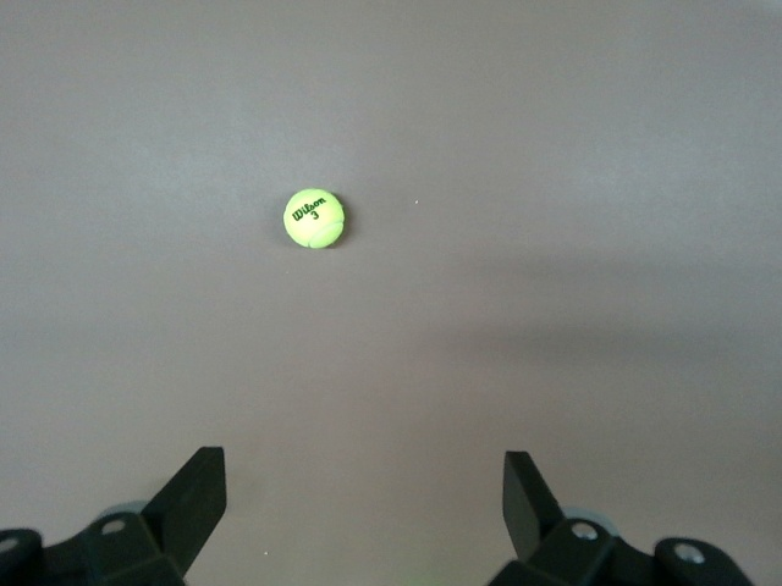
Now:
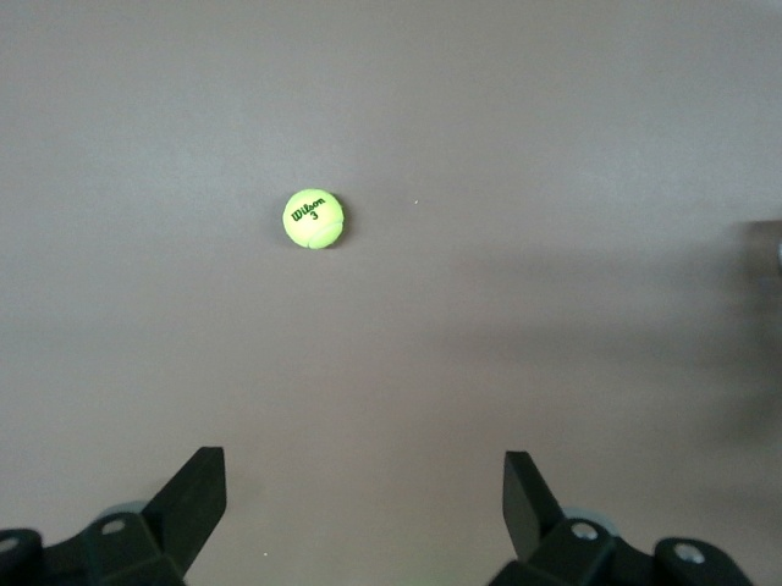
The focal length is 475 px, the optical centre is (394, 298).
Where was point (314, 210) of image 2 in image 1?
[315, 210]
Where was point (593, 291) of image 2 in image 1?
[593, 291]
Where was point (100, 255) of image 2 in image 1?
[101, 255]
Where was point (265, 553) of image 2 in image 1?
[265, 553]
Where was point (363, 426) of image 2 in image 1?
[363, 426]
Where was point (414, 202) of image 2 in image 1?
[415, 201]
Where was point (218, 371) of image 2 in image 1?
[218, 371]
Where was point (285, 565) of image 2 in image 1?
[285, 565]
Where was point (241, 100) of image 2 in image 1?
[242, 100]
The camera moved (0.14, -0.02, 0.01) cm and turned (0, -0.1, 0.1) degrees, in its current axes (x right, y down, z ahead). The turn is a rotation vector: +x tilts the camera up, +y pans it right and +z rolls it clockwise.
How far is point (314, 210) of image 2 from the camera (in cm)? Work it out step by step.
Same point in image 1: (315, 210)
Lens distortion: small
Corrected for the turn = (315, 210) rotated by (0, 0.1, -0.1) degrees = (316, 210)
Shift in x = 316 - 314 = 2 px, too small to triangulate
Depth by eye: about 52.6 cm
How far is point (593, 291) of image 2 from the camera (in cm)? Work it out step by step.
Same point in image 1: (593, 291)
Lens distortion: small
Corrected for the turn = (593, 291) rotated by (0, 0.1, -0.1) degrees = (594, 291)
Shift in x = 594 - 593 = 1 px, too small to triangulate
Depth by eye: about 59.6 cm
